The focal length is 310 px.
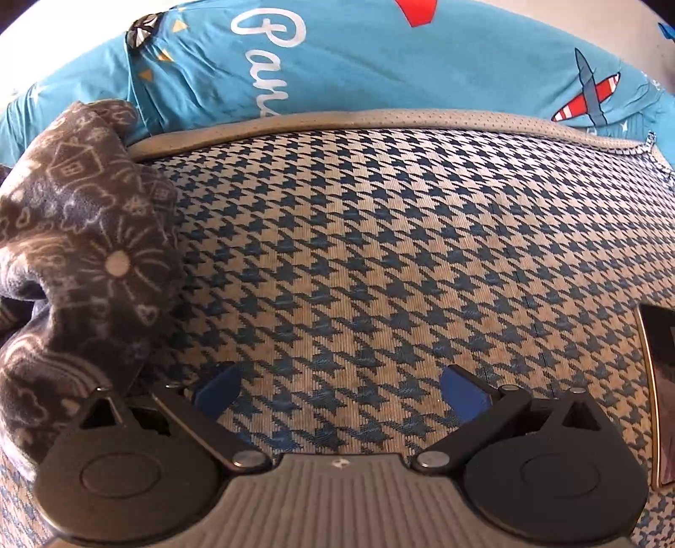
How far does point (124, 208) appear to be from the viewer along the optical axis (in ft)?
0.494

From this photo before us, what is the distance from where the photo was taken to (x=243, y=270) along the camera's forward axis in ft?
0.708

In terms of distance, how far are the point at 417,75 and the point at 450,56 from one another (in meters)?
0.054

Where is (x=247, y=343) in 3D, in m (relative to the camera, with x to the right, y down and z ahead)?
(-0.057, 0.031, 0.190)

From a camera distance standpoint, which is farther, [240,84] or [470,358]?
[240,84]

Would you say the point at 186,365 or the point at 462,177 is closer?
the point at 186,365

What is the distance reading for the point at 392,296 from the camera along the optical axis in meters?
0.205

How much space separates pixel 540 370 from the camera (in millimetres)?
172

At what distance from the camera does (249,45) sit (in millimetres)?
260

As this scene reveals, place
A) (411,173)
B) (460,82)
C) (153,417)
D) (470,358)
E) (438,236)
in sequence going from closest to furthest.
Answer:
1. (153,417)
2. (470,358)
3. (438,236)
4. (411,173)
5. (460,82)

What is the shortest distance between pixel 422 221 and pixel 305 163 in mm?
123

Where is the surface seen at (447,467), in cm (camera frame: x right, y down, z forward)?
(2.2, 3.5, 5.4)

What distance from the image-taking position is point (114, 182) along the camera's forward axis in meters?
0.152

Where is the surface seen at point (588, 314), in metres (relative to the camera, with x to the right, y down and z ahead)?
(0.195, 0.016, 0.189)

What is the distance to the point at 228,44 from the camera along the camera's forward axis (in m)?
0.255

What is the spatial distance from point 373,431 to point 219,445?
0.119m

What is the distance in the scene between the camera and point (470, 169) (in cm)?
27.2

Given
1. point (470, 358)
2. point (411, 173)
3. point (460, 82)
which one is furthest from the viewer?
point (460, 82)

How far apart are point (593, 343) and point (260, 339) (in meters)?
0.241

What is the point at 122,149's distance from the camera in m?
0.165

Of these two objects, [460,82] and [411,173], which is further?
[460,82]

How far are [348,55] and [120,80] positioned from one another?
284 mm

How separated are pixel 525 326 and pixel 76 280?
27.0 cm
